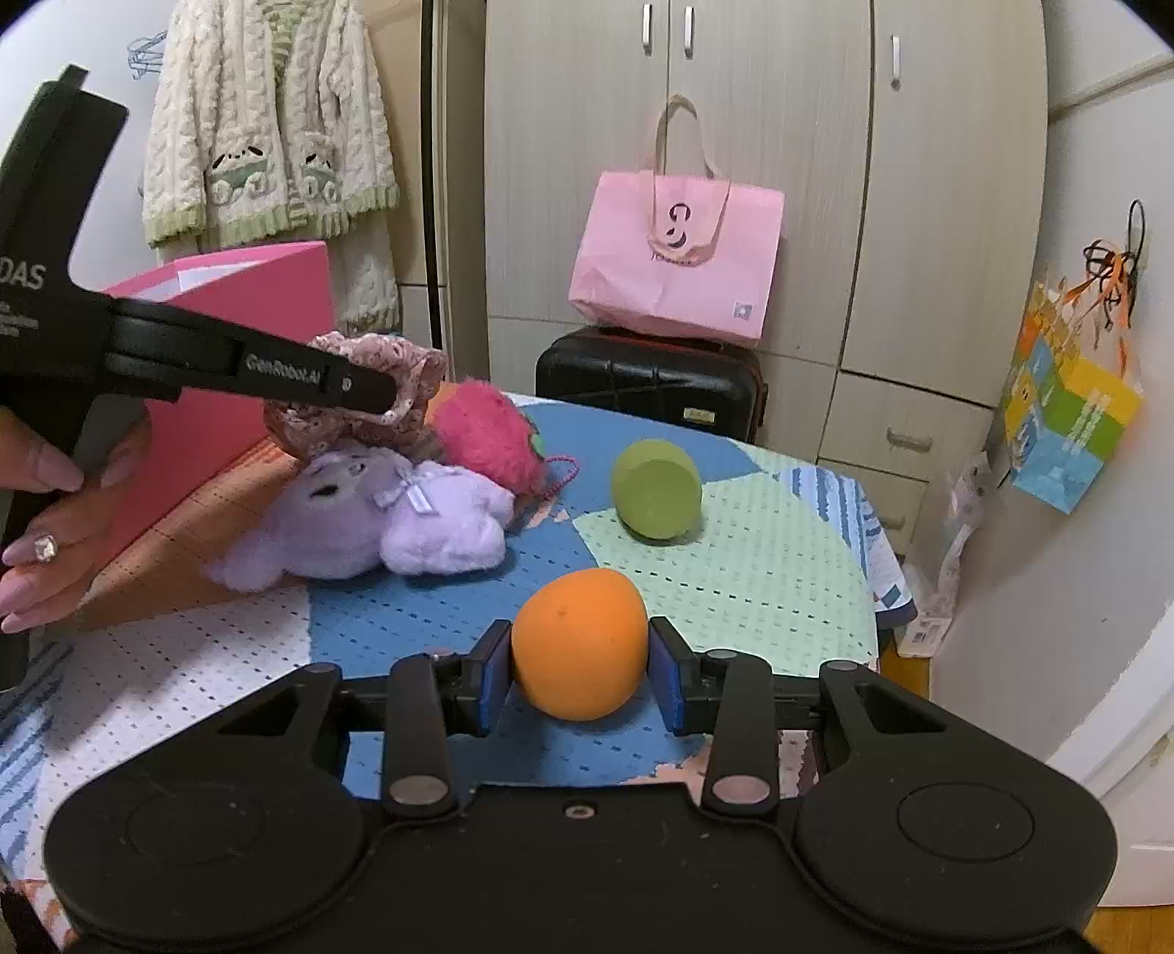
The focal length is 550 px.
In the photo, does the purple plush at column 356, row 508 lie right or left of the orange soft ball at column 580, row 634? Left.
The orange soft ball at column 580, row 634 remains still. In the picture, must the green ball at column 654, row 475 travel down or up to get to it? Down.
Which way across the photo must the green ball at column 654, row 475 be dragged so that it reaches the purple plush? Answer right or left. Left.
If the robot picked up the pink box at column 275, row 289, which horizontal direction would it need to carry it to reach the green ball at column 654, row 475? Right.
The pink box at column 275, row 289 is fixed in place. Closer to the camera or farther from it: which way does the orange soft ball at column 580, row 634 have to go to reach it? Farther.
From where the camera sits, is the pink tote bag at column 674, row 253 closer or farther than the purple plush? Farther.
Using the wrist camera's axes, express the position of the green ball at column 654, row 475 relative to the pink tote bag at column 674, row 253 as left/right, up/down and forward/back distances. Use cm. Left 11.9 cm, down 38.7 cm and back 55.5 cm.
